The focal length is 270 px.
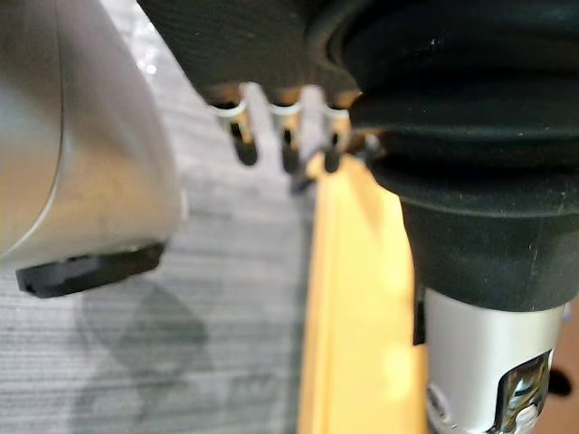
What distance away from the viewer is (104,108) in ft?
0.377

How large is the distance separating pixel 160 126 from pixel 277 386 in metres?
0.488

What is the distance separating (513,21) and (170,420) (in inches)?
21.86

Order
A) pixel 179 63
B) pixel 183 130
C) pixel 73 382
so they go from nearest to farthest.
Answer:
1. pixel 179 63
2. pixel 73 382
3. pixel 183 130

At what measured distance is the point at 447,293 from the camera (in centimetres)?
7.0

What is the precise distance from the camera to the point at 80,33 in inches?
4.07

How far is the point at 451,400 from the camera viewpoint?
0.077 m

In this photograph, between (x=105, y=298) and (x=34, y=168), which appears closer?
(x=34, y=168)

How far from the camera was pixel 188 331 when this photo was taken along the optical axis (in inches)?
17.74

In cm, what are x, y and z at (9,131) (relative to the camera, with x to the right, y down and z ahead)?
(-9.0, -2.9, 8.2)

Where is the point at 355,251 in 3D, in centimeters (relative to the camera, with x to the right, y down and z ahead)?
(7.9, 3.9, 38.4)

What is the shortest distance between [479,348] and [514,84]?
0.058 metres

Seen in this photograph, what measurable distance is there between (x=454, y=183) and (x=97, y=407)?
0.534m

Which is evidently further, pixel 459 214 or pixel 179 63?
pixel 179 63

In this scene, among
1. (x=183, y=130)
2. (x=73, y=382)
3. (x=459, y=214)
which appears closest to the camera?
(x=459, y=214)

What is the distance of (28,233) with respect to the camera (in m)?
0.098

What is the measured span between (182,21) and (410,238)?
83 millimetres

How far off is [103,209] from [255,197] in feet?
1.361

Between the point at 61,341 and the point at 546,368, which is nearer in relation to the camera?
the point at 546,368

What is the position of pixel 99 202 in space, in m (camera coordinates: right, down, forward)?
(-0.090, -0.010, 0.122)

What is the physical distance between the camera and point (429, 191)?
0.060 metres

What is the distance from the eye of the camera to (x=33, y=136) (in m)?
0.089

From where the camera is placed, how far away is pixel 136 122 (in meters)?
0.133
